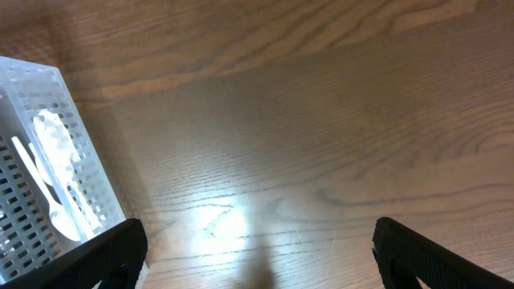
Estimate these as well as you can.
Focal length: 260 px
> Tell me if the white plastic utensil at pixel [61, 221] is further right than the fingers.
Nope.
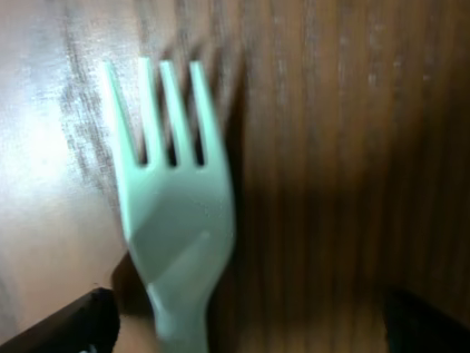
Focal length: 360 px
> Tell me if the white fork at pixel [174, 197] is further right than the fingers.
Nope.
